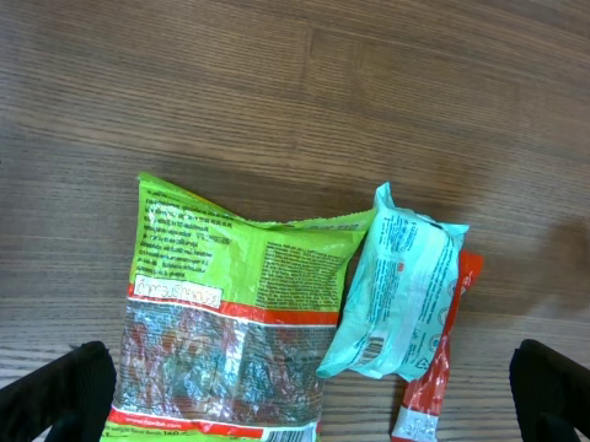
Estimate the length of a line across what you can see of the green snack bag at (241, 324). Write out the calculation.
Physical size ≈ 12.2 cm
Endpoints: (126, 308), (331, 337)
Size in the image = √((331 − 126)² + (337 − 308)²) = 207 px
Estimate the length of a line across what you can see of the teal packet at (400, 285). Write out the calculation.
Physical size ≈ 11.0 cm
Endpoints: (371, 376), (424, 215)
Size in the image = √((424 − 371)² + (376 − 215)²) = 169 px
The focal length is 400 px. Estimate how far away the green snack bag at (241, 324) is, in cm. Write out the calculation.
Depth = focal length × physical size ÷ size in the image = 400 × 12.2 ÷ 207 = 23.6 cm
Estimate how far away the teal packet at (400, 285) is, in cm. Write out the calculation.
Depth = focal length × physical size ÷ size in the image = 400 × 11.0 ÷ 169 = 26.0 cm
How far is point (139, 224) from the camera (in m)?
0.226
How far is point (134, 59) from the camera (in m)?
0.237
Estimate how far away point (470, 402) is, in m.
0.311
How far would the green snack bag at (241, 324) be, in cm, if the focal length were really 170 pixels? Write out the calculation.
Depth = focal length × physical size ÷ size in the image = 170 × 12.2 ÷ 207 = 10.0 cm
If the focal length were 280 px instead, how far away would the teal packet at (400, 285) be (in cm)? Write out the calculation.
Depth = focal length × physical size ÷ size in the image = 280 × 11.0 ÷ 169 = 18.2 cm
